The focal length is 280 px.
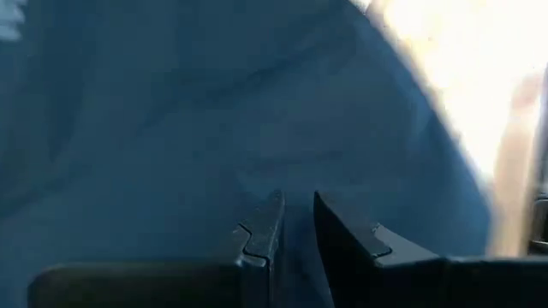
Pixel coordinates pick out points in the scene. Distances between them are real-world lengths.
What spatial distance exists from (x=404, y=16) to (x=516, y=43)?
153 millimetres

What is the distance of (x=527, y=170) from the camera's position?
11.46 inches

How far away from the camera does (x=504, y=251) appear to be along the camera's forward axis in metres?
0.264

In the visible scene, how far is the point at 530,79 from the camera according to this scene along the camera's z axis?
1.047 ft

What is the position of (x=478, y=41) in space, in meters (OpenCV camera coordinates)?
(0.230, -0.131, 0.312)

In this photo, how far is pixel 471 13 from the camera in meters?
0.318

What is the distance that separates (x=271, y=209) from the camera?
3.34 inches

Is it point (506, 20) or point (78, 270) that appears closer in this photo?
point (78, 270)

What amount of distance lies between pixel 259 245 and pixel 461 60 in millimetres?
339

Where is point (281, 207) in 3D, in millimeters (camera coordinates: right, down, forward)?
(2, 16, 87)

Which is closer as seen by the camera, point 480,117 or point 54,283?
point 54,283

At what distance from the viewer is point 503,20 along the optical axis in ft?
1.076

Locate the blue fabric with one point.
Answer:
(172, 128)

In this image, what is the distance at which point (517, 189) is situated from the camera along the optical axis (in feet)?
0.928

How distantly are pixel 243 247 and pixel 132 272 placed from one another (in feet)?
0.099

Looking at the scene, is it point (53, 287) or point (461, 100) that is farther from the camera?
point (461, 100)

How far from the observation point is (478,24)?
0.317m

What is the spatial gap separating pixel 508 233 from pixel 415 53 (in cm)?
20.2
